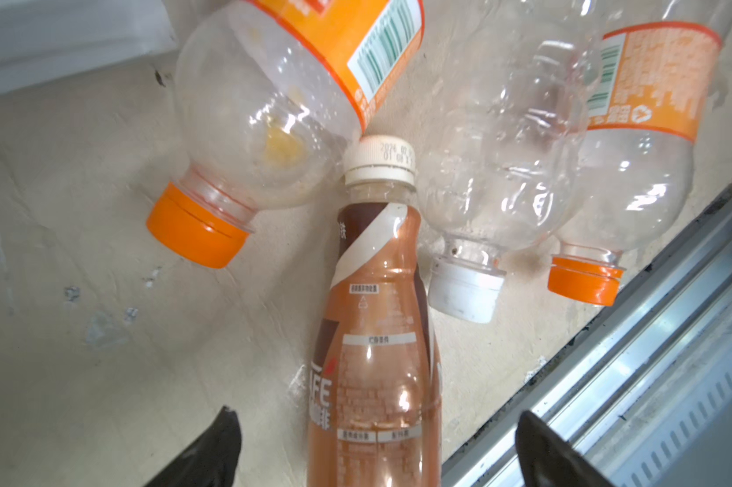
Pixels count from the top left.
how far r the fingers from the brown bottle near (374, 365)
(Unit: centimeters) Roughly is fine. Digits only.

2

